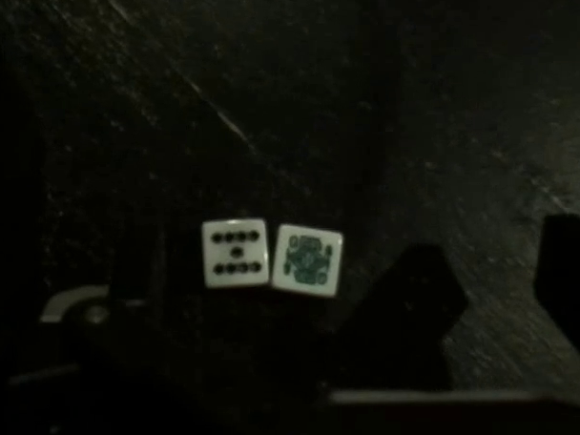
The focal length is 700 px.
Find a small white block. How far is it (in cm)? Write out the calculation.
Pixel: (232, 237)
Endpoints: (233, 219), (237, 286)
Apparent size = sqrt((237 - 233)**2 + (286 - 219)**2) = 67 px
Real size ~ 1.6 cm
Distance = focal length * real size / apparent size = 700 * 1.6 / 67 = 16.7 cm
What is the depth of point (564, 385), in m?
0.178
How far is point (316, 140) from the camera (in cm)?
19.0
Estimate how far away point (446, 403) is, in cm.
9.7
